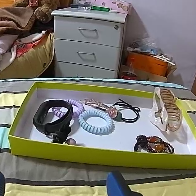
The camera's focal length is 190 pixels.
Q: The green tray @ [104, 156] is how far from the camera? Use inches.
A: 8.8
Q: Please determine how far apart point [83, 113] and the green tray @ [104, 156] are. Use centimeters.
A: 9.9
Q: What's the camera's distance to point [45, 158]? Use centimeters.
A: 22.6
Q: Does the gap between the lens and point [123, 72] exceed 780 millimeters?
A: yes
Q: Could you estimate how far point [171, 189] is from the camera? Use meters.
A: 0.215
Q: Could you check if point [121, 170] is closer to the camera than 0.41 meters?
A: yes
